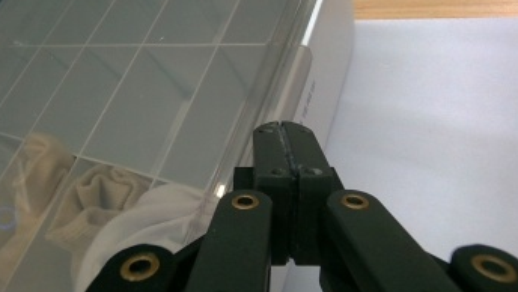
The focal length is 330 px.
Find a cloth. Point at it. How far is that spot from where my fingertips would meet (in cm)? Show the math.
Where the fingertips would meet: pixel (279, 151), depth ≈ 11.2 cm
Cloth: pixel (107, 190), depth ≈ 15.2 cm
Forward = object depth − fingertip depth = 15.2 − 11.2 = 4.0 cm
Right of the fingertips ≈ -7.7 cm
Down from the fingertips ≈ 2.1 cm
Total distance = √(forward² + right² + down²) = √(4.0² + (-7.7)² + 2.1²) = 8.9 cm
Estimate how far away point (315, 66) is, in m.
0.141
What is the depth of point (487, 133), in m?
0.159
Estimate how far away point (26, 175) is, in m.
0.177
